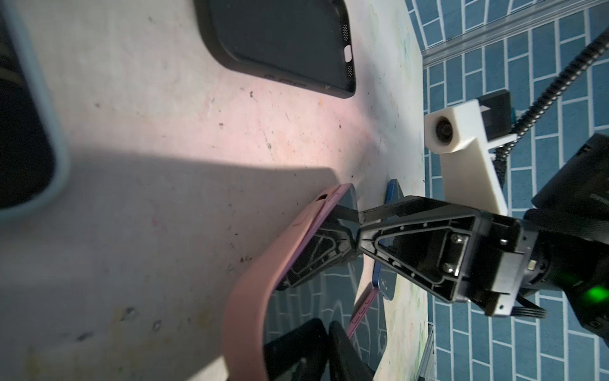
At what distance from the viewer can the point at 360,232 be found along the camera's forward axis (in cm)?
13.1

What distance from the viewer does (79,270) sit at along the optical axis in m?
0.062

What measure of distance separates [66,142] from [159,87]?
34mm

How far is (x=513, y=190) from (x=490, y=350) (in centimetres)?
39.1

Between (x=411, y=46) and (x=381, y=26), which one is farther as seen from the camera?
(x=411, y=46)

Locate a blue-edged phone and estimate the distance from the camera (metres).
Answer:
(384,283), 0.263 metres

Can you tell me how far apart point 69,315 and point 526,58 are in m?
0.838

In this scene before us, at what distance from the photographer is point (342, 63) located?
0.615ft

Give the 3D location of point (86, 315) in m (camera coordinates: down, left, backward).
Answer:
(0.030, 0.063, -0.063)

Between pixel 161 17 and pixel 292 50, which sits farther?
pixel 292 50

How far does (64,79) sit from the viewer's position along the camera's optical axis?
2.39 inches

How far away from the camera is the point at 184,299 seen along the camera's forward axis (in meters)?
0.085

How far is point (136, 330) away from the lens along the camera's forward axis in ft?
0.238

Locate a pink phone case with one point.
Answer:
(251, 280)

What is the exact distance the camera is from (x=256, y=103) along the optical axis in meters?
0.115

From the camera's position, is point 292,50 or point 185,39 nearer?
point 185,39

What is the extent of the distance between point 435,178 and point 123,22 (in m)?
0.723

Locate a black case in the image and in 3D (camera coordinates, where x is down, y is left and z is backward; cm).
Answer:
(280, 43), at (-9.1, 1.0, -12.6)

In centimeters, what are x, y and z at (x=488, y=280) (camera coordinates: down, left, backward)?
(4.0, -11.4, -12.6)

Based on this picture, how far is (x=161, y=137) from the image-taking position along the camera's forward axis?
0.079 metres
